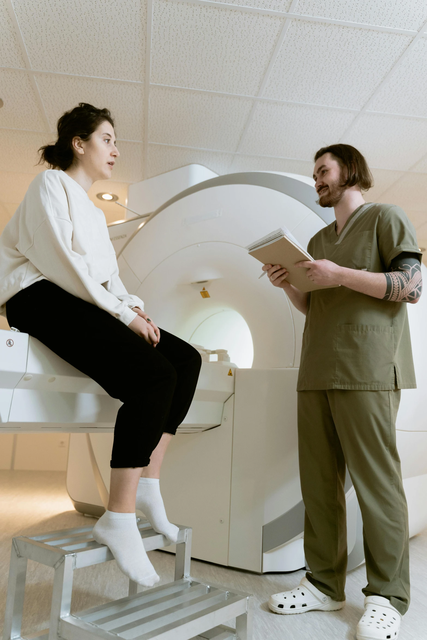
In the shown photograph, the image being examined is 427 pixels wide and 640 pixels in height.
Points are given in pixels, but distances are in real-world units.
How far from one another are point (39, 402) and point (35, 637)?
50 centimetres

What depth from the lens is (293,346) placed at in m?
1.70

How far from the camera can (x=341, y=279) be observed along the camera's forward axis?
49.2 inches

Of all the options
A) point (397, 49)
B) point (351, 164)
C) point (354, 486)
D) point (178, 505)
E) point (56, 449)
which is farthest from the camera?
point (56, 449)

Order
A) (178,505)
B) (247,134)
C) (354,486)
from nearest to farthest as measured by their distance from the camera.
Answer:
(354,486) → (178,505) → (247,134)

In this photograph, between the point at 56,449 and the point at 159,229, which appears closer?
the point at 159,229

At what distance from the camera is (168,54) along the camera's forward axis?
7.45 feet

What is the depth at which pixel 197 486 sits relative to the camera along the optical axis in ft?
5.74

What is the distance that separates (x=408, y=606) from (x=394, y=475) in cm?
41

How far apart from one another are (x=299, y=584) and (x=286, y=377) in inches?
25.3

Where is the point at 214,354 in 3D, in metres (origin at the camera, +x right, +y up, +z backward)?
(0.00, -0.14, -1.89)

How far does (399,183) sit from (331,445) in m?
2.67

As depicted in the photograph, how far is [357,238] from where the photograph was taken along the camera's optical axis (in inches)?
53.9

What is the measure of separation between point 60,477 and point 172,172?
8.26ft

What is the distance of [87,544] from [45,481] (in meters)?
2.70

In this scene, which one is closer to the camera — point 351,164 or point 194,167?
point 351,164

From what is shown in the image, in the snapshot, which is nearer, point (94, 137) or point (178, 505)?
point (94, 137)

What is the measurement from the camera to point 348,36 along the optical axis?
2133mm

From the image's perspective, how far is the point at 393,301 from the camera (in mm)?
1284

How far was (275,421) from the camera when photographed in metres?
1.63

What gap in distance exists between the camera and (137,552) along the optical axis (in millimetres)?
957

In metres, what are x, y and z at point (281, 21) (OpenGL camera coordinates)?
(0.30, 1.31, -2.07)

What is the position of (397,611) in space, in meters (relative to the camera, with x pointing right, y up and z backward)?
(0.46, -0.72, -1.17)
